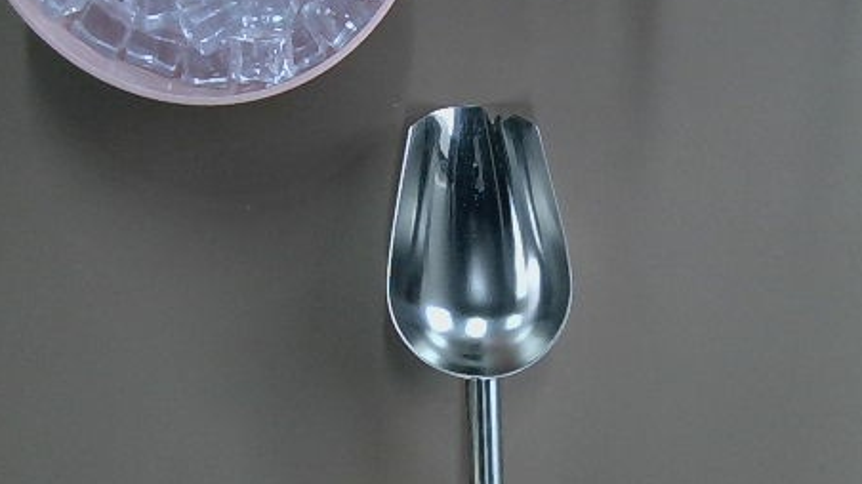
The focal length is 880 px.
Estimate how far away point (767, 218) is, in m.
0.50
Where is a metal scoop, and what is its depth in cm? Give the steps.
Location: (479, 271)
Opposite edges: (397, 330), (559, 330)
Apparent size = 559 - 397 = 162 px
Actual size ≈ 8.6 cm
Depth = focal length · actual size / apparent size = 880 · 8.6 / 162 = 46.7 cm
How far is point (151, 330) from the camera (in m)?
0.49
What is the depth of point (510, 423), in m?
0.51
